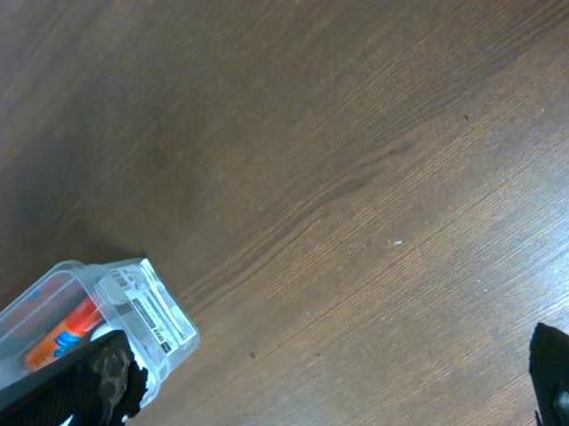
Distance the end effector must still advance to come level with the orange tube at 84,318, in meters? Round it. Roughly 0.23 m ahead of the tips.
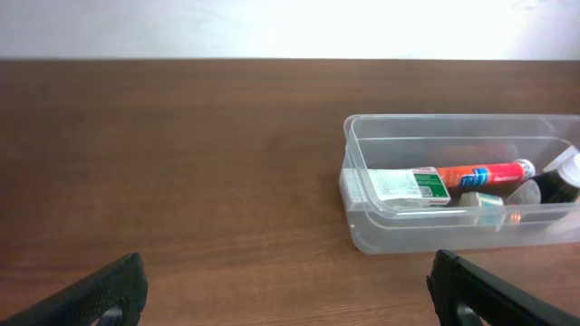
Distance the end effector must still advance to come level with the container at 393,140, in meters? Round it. Roughly 0.27 m ahead of the tips.
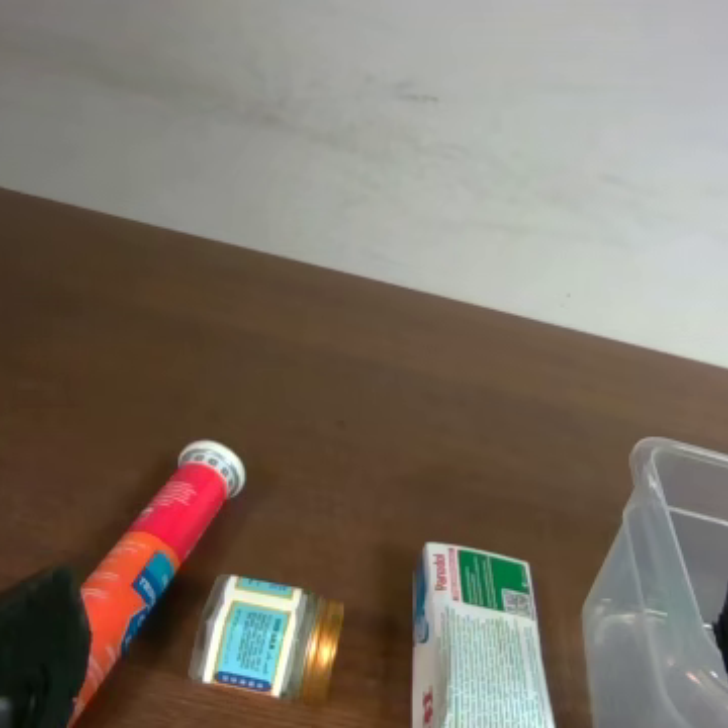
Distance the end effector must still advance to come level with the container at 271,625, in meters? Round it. Roughly 0.10 m ahead of the tips.
